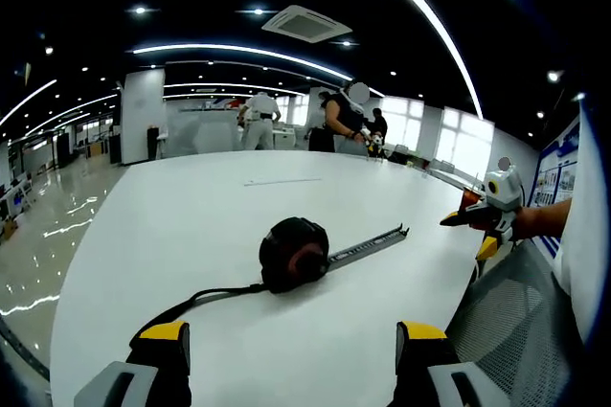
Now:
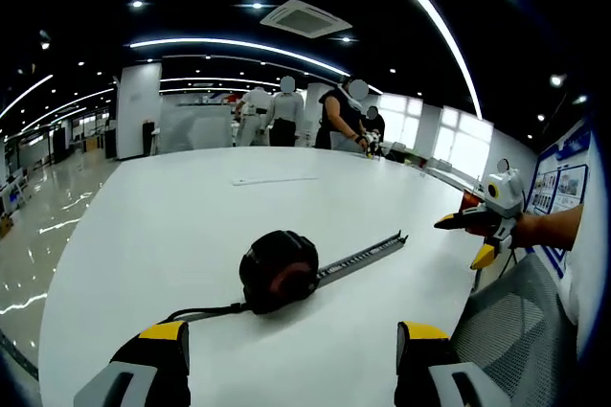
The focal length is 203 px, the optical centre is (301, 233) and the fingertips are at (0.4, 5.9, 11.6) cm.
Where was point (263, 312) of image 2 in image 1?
[279, 292]
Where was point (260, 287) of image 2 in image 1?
[279, 267]
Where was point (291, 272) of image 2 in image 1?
[305, 253]
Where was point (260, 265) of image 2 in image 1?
[278, 245]
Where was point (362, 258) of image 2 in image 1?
[367, 247]
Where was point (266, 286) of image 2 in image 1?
[284, 265]
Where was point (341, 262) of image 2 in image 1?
[348, 250]
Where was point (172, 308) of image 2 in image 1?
[194, 290]
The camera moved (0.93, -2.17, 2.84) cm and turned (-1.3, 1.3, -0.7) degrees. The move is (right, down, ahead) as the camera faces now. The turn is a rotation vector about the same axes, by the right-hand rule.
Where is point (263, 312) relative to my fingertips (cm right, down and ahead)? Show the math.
Match in image 1: (279, 292)
Lens distortion: too large to triangulate
Estimated depth ≈ 21.1 cm
Right of the camera ≈ -4.2 cm
Down from the camera ≈ 8.8 cm
From the fingertips = (right, down, depth) - fingertips = (-4.2, 8.8, 21.1) - (0.4, 5.9, 11.6) = (-4.6, 2.9, 9.5) cm
Would closing now pinch that exact spot? no
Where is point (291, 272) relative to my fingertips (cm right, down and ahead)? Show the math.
Match in image 1: (305, 253)
Lens distortion: small
Without the rotation = (305, 253) rotated by (1.3, -1.3, 0.7) degrees = (300, 248)
Shift in y = 248 - 272 = -24 px
Pixels from centre = 248 - 233 = 15 px
Depth = (focal length · move down - pixels from centre · move ahead) / shift = (203 · (-2.17) - 15 · 2.84) / (-24) = (-440.51 - 42.6) / (-24) = -483.11 / (-24) = 20.1 cm
Right of the camera = (x - centre x) · depth / focal length = (291 - 301) · 20.1 / 203 = -1.0 cm
Down from the camera = (y - centre y) · depth / focal length = (272 - 233) · 20.1 / 203 = 3.9 cm
From the fingertips = (right, down, depth) - fingertips = (-1.0, 3.9, 20.1) - (0.4, 5.9, 11.6) = (-1.4, -2.0, 8.5) cm
Would closing now pinch that exact spot? no
